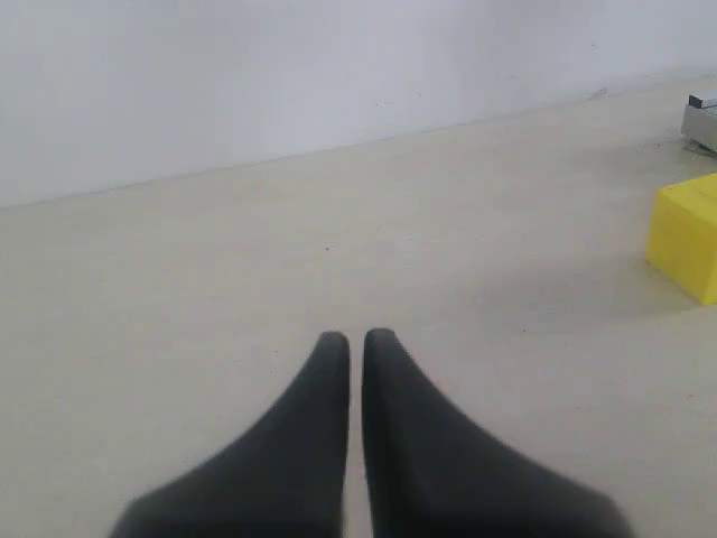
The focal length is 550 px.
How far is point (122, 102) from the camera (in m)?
0.62
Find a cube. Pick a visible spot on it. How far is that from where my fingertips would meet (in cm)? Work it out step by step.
Where the fingertips would meet: at (363, 391), depth ≈ 12.0 cm
Cube: at (683, 229), depth ≈ 36.4 cm
Forward = object depth − fingertip depth = 36.4 − 12.0 = 24.4 cm
Right of the fingertips ≈ 21.3 cm
Down from the fingertips ≈ -4.2 cm
Total distance = √(forward² + right² + down²) = √(24.4² + 21.3² + (-4.2)²) = 32.7 cm
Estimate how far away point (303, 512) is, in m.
0.05
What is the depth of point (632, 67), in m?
0.68
